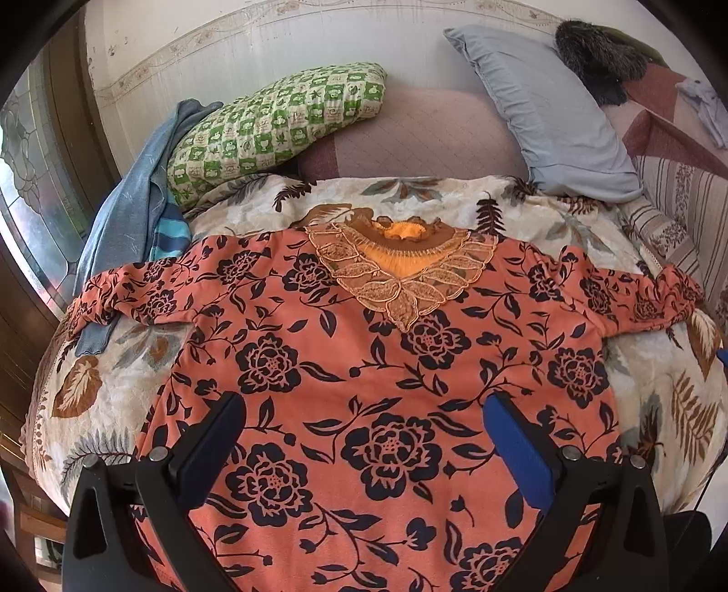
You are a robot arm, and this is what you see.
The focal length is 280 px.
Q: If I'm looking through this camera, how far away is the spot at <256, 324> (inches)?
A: 12.1
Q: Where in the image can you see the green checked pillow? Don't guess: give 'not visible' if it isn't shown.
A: <273, 123>
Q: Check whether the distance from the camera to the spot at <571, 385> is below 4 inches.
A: no
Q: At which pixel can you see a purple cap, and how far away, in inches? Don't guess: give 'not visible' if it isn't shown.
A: not visible
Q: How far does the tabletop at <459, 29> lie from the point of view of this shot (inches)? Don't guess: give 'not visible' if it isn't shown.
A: not visible
